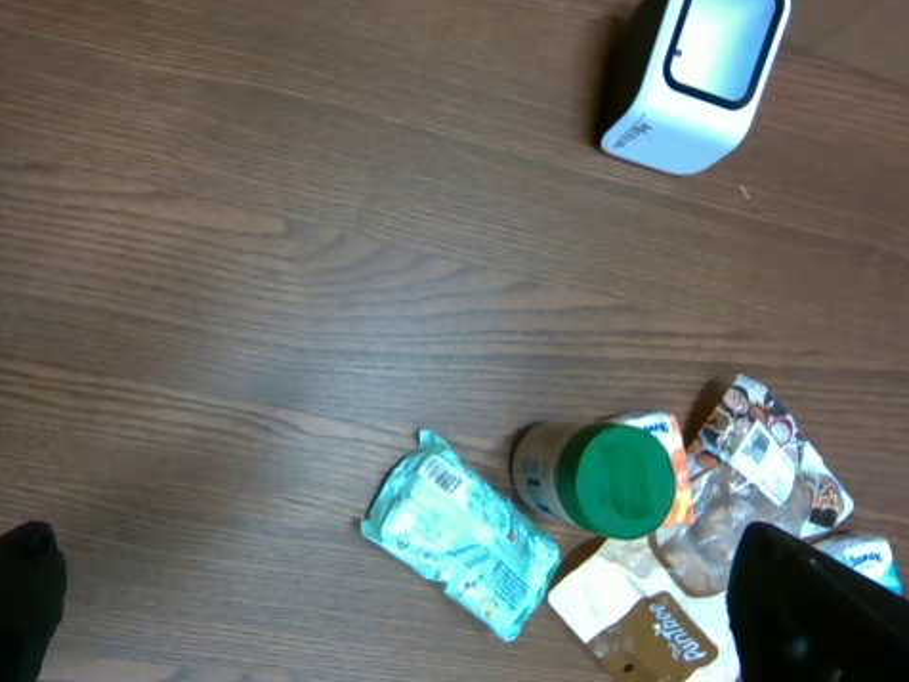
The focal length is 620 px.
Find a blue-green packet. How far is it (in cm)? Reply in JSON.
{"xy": [443, 522], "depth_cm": 39.1}
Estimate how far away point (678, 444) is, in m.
0.428
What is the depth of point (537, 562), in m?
0.392
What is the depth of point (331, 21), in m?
0.438
